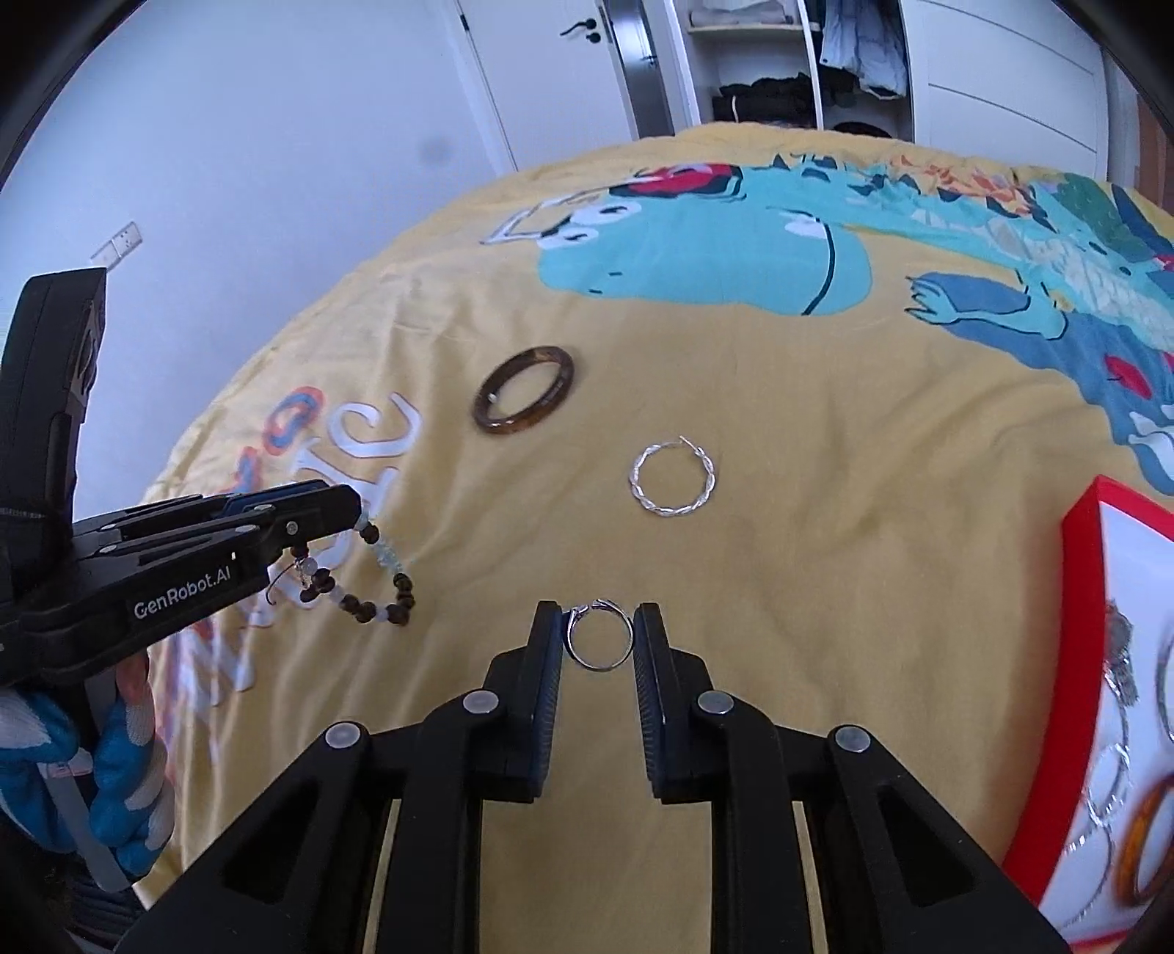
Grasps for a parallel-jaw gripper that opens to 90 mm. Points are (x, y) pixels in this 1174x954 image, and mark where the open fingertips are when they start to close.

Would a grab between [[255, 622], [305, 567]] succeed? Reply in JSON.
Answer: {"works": false, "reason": "misses"}

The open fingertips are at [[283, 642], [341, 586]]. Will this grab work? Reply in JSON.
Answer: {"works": false, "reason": "finger_hits_object"}

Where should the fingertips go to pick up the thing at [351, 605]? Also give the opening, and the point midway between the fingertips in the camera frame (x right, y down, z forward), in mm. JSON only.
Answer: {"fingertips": [[323, 623], [359, 563]], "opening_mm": 32, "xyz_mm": [-112, 40, 173]}

